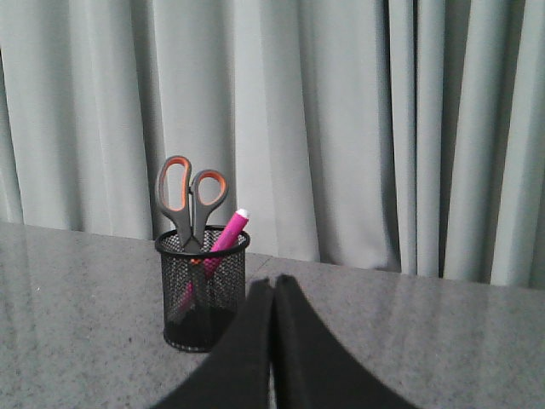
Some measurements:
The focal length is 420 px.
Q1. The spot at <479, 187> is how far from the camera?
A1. 55.9 centimeters

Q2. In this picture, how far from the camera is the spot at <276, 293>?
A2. 10.1 centimeters

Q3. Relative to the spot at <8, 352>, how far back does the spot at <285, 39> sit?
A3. 18.8 centimeters

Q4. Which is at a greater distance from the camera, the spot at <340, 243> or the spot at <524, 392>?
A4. the spot at <340, 243>

